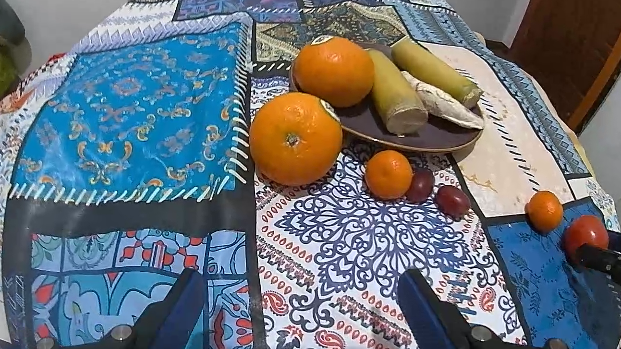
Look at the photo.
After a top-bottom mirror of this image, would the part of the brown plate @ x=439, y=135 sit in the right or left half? right
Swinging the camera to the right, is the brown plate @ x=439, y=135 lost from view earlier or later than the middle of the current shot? later
